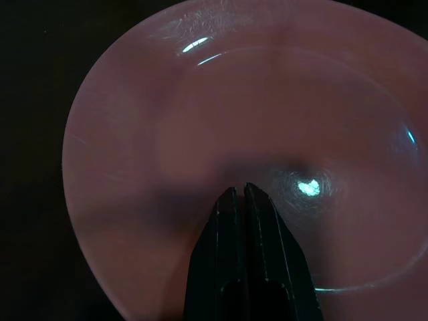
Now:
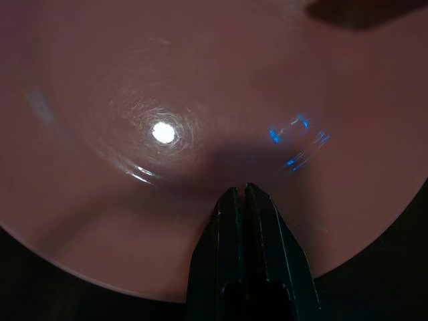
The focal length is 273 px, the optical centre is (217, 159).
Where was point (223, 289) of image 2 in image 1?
on the gripper
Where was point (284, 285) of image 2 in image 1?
on the gripper
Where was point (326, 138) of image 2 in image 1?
hidden
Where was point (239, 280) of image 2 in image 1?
on the gripper
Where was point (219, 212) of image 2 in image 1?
on the gripper
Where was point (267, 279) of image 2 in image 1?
on the gripper
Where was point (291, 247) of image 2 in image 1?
on the gripper
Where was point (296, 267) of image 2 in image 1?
on the gripper
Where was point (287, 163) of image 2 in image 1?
hidden
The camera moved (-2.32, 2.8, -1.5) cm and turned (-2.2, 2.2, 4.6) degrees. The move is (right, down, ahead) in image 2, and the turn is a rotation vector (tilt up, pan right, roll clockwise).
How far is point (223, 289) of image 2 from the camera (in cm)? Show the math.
Same point in image 1: it moves with the camera, so can't triangulate
Estimated depth: about 6.7 cm
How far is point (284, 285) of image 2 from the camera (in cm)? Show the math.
Same point in image 1: it moves with the camera, so can't triangulate
Estimated depth: about 6.4 cm
